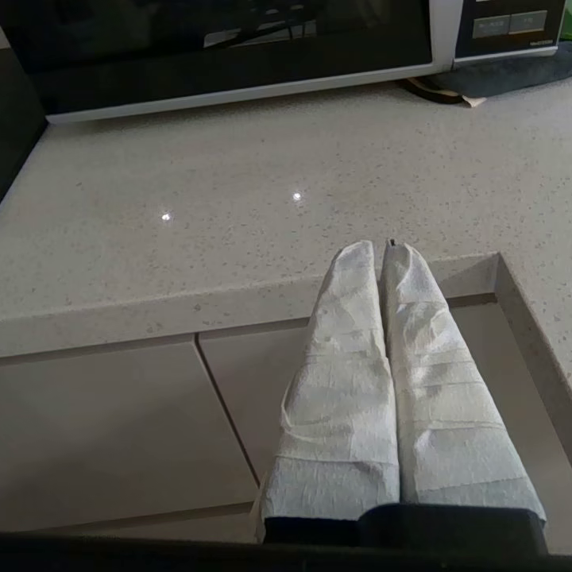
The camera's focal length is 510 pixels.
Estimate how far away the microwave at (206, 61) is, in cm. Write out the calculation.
Real size ~ 40.7 cm
Opposite edges: (19, 61), (481, 61)
Size in the image = 481 - 19 = 462 px
Depth = focal length * real size / size in the image = 510 * 40.7 / 462 = 44.9 cm
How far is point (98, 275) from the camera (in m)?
0.371
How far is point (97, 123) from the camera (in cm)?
53.0
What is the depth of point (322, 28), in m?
0.439
